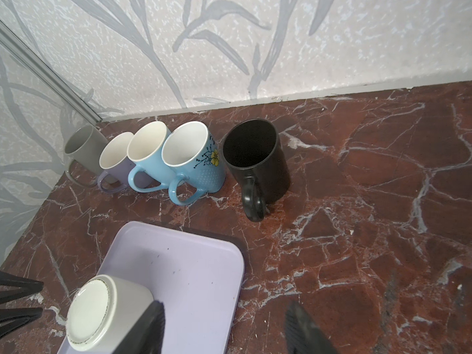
From the handle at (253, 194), the jaws are off to the left as seen in the photo.
Compared with the black mug, the jaws are further to the left in the image.
